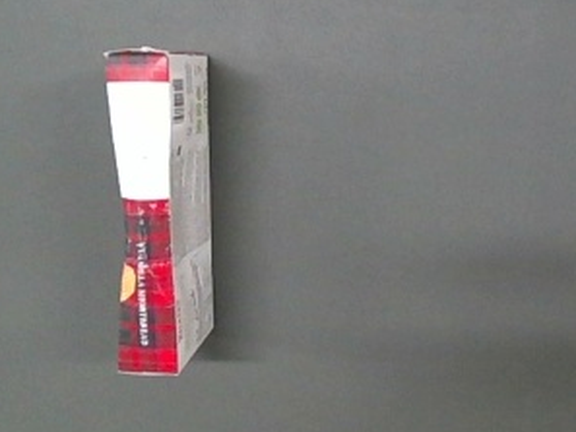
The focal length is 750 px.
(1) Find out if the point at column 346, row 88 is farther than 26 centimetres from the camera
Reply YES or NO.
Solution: YES
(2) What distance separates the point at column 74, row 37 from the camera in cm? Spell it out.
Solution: fifty-six centimetres
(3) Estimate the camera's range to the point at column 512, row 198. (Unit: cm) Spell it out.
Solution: fifty-four centimetres
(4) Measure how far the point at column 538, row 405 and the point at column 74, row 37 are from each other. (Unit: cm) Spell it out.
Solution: forty-four centimetres
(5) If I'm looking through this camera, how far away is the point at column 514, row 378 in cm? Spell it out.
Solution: fifty-seven centimetres
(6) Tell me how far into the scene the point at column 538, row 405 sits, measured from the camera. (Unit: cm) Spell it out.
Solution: fifty-seven centimetres
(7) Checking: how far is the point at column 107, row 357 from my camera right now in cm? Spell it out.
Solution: sixty-one centimetres
